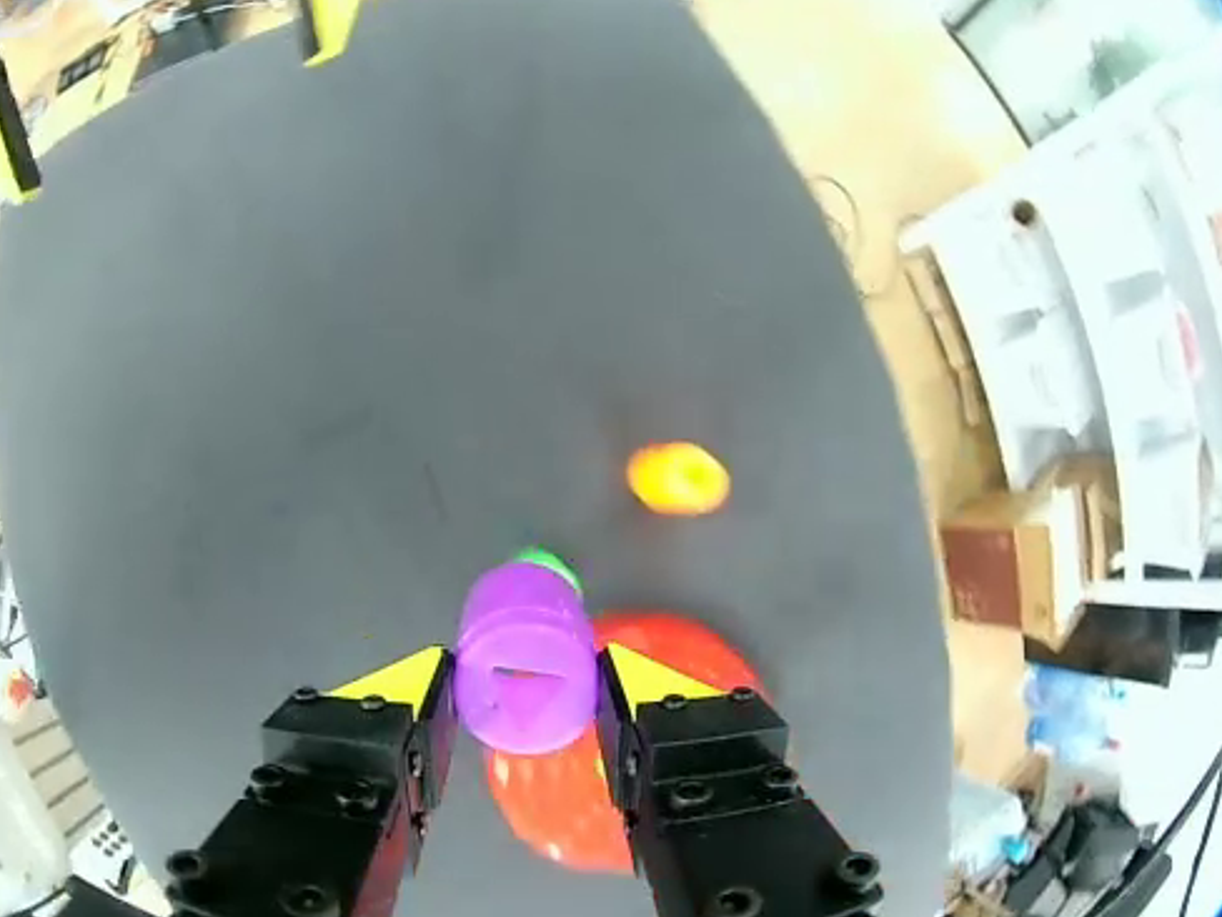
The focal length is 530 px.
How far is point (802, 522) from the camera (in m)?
0.32
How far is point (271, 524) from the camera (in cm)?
27.7
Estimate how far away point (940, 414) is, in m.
1.20
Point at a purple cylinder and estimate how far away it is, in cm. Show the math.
Position in the image: (527, 640)
Edges: (456, 657), (594, 657)
Size in the image = 594 - 456 = 138 px
Actual size ~ 3.2 cm
Distance from the camera = focal length * actual size / size in the image = 530 * 3.2 / 138 = 12.3 cm
